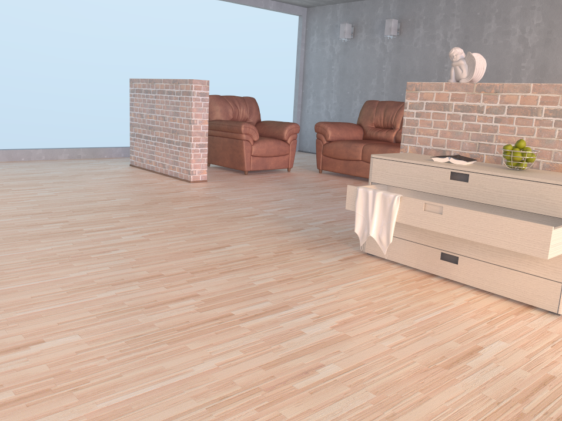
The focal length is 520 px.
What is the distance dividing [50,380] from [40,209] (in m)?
2.58

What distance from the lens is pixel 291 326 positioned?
213cm

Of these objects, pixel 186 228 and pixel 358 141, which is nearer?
pixel 186 228

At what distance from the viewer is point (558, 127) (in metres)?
2.71

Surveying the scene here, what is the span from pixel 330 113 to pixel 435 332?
22.9 ft

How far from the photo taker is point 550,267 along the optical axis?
7.78 ft

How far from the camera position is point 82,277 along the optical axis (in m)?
2.54

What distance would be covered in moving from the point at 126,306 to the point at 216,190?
2.92 m

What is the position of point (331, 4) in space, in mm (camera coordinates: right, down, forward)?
(832, -3369, 8515)

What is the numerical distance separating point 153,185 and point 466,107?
3164 millimetres

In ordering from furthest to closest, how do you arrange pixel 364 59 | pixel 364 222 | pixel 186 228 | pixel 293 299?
pixel 364 59 → pixel 186 228 → pixel 364 222 → pixel 293 299

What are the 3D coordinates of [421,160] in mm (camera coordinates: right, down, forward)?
(779, -277, 2886)

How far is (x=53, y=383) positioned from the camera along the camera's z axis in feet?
5.32

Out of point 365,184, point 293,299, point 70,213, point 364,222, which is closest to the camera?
point 293,299

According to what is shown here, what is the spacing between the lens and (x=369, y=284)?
267 centimetres

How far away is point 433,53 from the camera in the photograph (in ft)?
23.7

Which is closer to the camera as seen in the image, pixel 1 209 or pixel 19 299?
pixel 19 299

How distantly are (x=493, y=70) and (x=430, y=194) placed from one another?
14.6ft

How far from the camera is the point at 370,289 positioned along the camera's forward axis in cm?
260

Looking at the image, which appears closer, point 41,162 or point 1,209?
point 1,209

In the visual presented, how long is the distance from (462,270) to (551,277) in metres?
0.43

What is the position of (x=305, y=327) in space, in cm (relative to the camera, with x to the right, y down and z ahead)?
(10, 48, 212)

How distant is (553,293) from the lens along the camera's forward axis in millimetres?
2372
